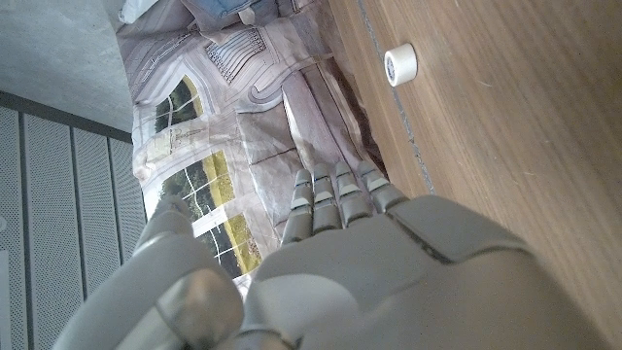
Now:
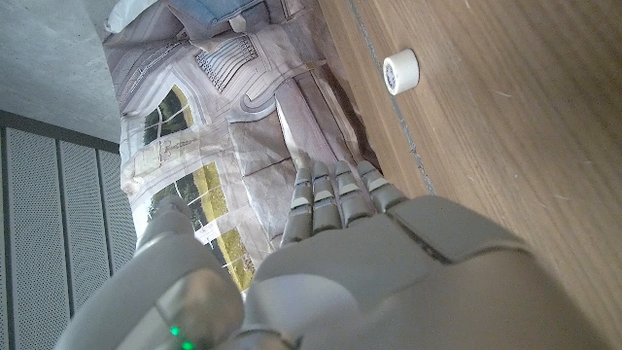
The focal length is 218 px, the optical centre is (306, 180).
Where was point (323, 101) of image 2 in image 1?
[328, 94]
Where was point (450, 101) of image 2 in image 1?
[443, 92]
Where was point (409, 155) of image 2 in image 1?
[408, 144]
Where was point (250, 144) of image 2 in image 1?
[257, 134]
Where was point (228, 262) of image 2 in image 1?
[234, 246]
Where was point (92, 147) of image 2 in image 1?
[104, 135]
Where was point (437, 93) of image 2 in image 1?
[432, 85]
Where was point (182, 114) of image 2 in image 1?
[192, 103]
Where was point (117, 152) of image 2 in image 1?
[128, 140]
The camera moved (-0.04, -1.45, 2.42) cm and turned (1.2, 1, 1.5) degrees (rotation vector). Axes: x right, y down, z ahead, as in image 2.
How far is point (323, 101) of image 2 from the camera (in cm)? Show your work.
Match in image 1: (328, 94)
Lens distortion: small, but non-square pixels can throw off triangulation
Estimated depth ≈ 61.3 cm
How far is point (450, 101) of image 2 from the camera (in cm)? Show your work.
Match in image 1: (443, 92)
Lens distortion: small, but non-square pixels can throw off triangulation
Estimated depth ≈ 20.7 cm
